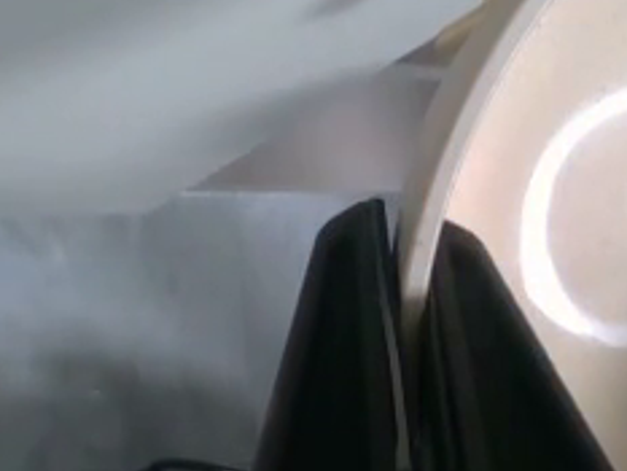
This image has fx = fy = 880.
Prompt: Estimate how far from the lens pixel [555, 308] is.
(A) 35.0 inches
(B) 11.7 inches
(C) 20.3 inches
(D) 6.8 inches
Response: (D) 6.8 inches

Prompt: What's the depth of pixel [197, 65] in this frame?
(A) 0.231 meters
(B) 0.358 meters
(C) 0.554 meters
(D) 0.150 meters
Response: (B) 0.358 meters

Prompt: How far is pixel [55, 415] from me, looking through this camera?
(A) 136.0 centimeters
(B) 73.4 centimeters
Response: (B) 73.4 centimeters

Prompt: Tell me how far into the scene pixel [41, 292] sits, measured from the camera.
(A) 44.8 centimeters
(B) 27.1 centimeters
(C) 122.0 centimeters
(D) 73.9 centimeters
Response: (D) 73.9 centimeters

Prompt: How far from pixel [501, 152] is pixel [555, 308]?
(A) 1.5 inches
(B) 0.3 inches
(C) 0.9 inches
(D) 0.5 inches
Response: (A) 1.5 inches

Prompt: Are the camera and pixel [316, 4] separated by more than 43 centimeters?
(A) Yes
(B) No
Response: (B) No

